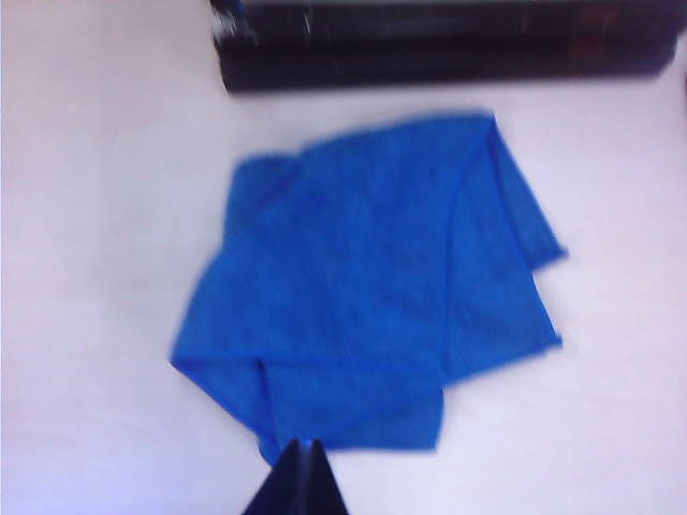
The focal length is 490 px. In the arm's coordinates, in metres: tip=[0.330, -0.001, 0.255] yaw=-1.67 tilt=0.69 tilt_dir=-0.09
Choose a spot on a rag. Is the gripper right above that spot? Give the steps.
Rag: at (365, 291)
Going straight down, the gripper lands at: (338, 368)
Gap right in the picture ≈ 0.015 m
Gap up in the picture ≈ 0.045 m
Picture right, in the arm's axes = (cos(yaw), sin(yaw)) = (cos(-1.67), sin(-1.67)) = (-0.099, -0.995)
Picture up, in the arm's axes = (-sin(yaw), cos(yaw)) = (0.995, -0.099)
Move = gap right × picture right + gap up × picture up = 0.015 × (-0.099, -0.995) + 0.045 × (0.995, -0.099) = (0.043, -0.019) m
Goal = tip + move = (0.330, -0.001) + (0.043, -0.019) = (0.373, -0.020) m
Length of the move = √(0.043² + (-0.019)²) = 0.047 m
Lined up (within 0.02 m)? 0.047 ≥ 0.02, so no
